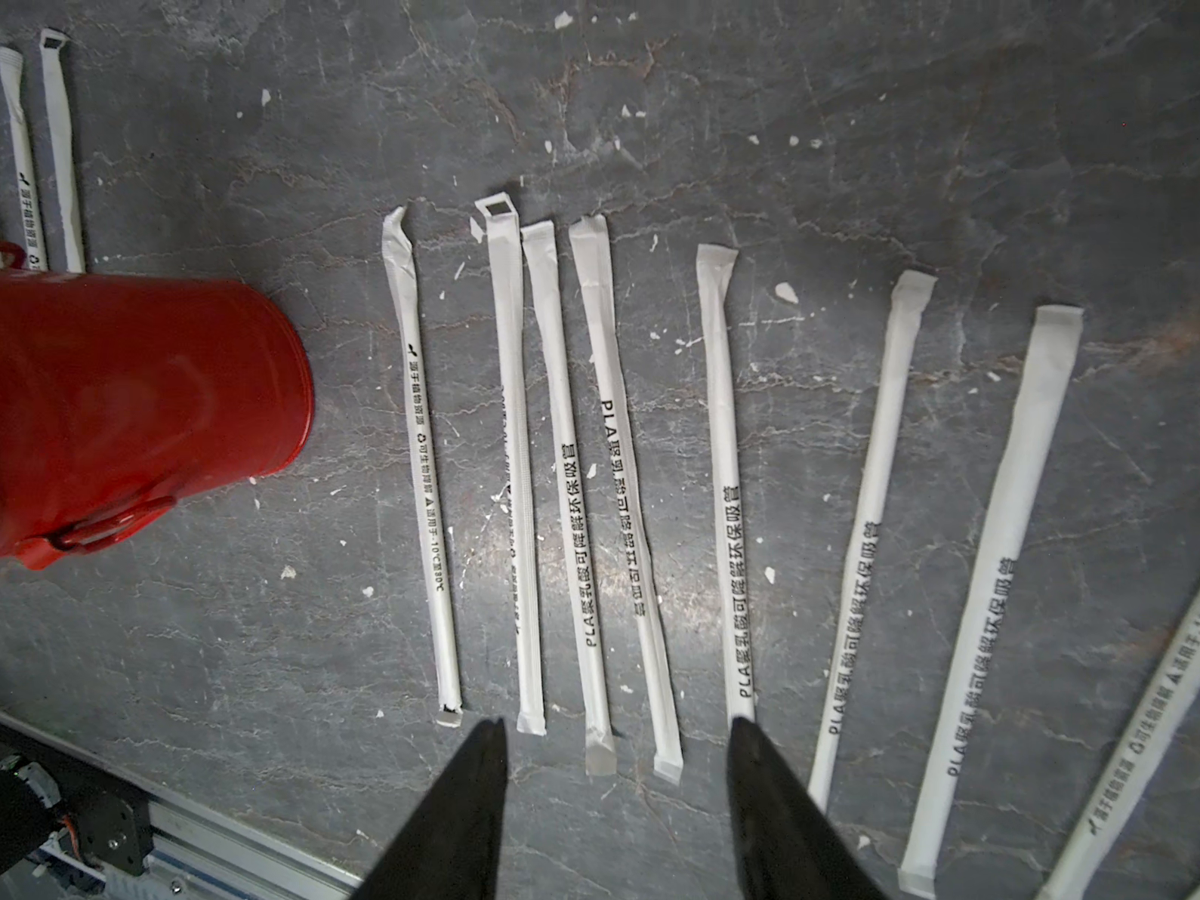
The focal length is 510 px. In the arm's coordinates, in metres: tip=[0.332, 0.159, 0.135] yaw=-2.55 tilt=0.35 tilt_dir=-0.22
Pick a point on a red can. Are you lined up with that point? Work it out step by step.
Red can: pixel (113, 394)
Spot straight below the gripper: (699, 517)
Gap right in the picture ≈ -0.193 m
Gap up in the picture ≈ 0.050 m
Picture right, in the arm's axes = (cos(yaw), sin(yaw)) = (cos(-2.55), sin(-2.55)) = (-0.830, -0.558)
Picture up, in the arm's axes = (-sin(yaw), cos(yaw)) = (0.558, -0.830)
Move = gap right × picture right + gap up × picture up = -0.193 × (-0.830, -0.558) + 0.050 × (0.558, -0.830) = (0.188, 0.066) m
New position = tip + move = (0.332, 0.159) + (0.188, 0.066) = (0.520, 0.225) m
Length of the move = √(0.188² + 0.066²) = 0.199 m
Lined up (within 0.02 m)? 0.199 ≥ 0.02, so no
